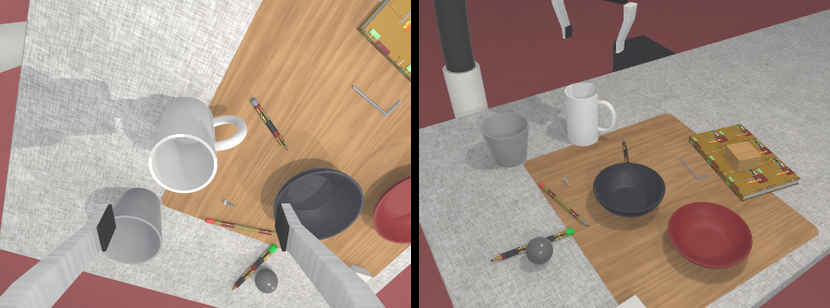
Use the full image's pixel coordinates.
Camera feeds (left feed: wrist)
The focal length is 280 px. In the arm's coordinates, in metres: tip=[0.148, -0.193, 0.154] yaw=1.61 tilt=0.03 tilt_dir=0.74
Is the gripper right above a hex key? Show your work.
Hex key: at (374, 104)
Going straight down, the gripper lands at: (198, 110)
Offset right in the picture: about 0.223 m
Offset up in the picture: about 0.003 m
Picture right, in the arm's axes = (cos(yaw), sin(yaw)) = (cos(1.61), sin(1.61)) = (-0.039, 0.999)
Picture up, in the arm's axes = (-sin(yaw), cos(yaw)) = (-0.999, -0.039)
Move = offset right * picture right + offset up * picture up = 0.223 * (-0.039, 0.999) + 0.003 * (-0.999, -0.039) = (-0.012, 0.223) m
Goal = tip + move = (0.148, -0.193) + (-0.012, 0.223) = (0.136, 0.030) m
Distance to move = sqrt((-0.012)^2 + 0.223^2) = 0.223 m
Lined up (within 0.02 m)? 0.223 >= 0.02, so no
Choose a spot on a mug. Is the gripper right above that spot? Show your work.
Mug: at (186, 154)
Going straight down, the gripper lands at: (198, 110)
Offset right in the picture: about -0.016 m
Offset up in the picture: about -0.047 m
Picture right, in the arm's axes = (cos(yaw), sin(yaw)) = (cos(1.61), sin(1.61)) = (-0.039, 0.999)
Picture up, in the arm's axes = (-sin(yaw), cos(yaw)) = (-0.999, -0.039)
Move = offset right * picture right + offset up * picture up = -0.016 * (-0.039, 0.999) + (-0.047) * (-0.999, -0.039) = (0.048, -0.014) m
Goal = tip + move = (0.148, -0.193) + (0.048, -0.014) = (0.196, -0.207) m
Distance to move = sqrt(0.048^2 + (-0.014)^2) = 0.050 m
Lined up (within 0.02 m)? 0.050 >= 0.02, so no
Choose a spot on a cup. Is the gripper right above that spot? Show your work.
Cup: at (134, 232)
Going straight down, the gripper lands at: (198, 110)
Offset right in the picture: about -0.101 m
Offset up in the picture: about -0.183 m
Picture right, in the arm's axes = (cos(yaw), sin(yaw)) = (cos(1.61), sin(1.61)) = (-0.039, 0.999)
Picture up, in the arm's axes = (-sin(yaw), cos(yaw)) = (-0.999, -0.039)
Move = offset right * picture right + offset up * picture up = -0.101 * (-0.039, 0.999) + (-0.183) * (-0.999, -0.039) = (0.187, -0.094) m
Goal = tip + move = (0.148, -0.193) + (0.187, -0.094) = (0.335, -0.287) m
Distance to move = sqrt(0.187^2 + (-0.094)^2) = 0.209 m
Lined up (within 0.02 m)? 0.209 >= 0.02, so no
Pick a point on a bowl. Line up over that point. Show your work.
Bowl: at (322, 200)
Going straight down, the gripper lands at: (198, 110)
Offset right in the picture: about 0.184 m
Offset up in the picture: about -0.147 m
Picture right, in the arm's axes = (cos(yaw), sin(yaw)) = (cos(1.61), sin(1.61)) = (-0.039, 0.999)
Picture up, in the arm's axes = (-sin(yaw), cos(yaw)) = (-0.999, -0.039)
Move = offset right * picture right + offset up * picture up = 0.184 * (-0.039, 0.999) + (-0.147) * (-0.999, -0.039) = (0.140, 0.190) m
Goal = tip + move = (0.148, -0.193) + (0.140, 0.190) = (0.288, -0.003) m
Distance to move = sqrt(0.140^2 + 0.190^2) = 0.236 m
Lined up before moving (within 0.02 m)? 0.236 >= 0.02, so no
